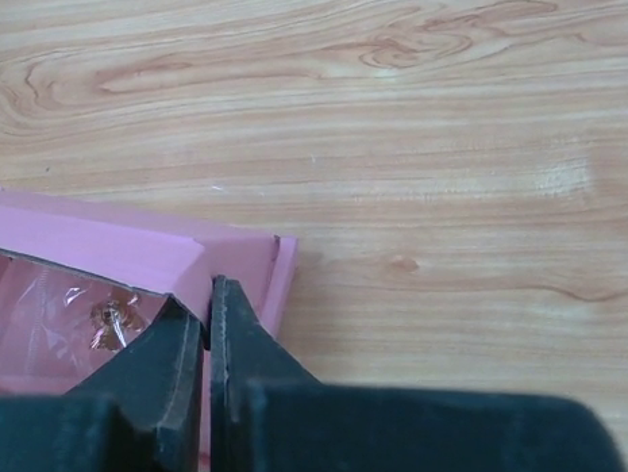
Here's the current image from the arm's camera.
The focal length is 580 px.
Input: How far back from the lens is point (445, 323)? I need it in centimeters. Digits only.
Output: 21.3
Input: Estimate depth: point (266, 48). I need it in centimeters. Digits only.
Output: 27.0
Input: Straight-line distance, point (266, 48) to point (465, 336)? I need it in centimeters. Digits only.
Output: 15.4
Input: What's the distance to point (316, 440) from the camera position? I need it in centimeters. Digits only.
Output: 3.3
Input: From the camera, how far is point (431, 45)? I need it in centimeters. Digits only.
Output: 26.2
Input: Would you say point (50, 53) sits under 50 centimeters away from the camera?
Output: yes
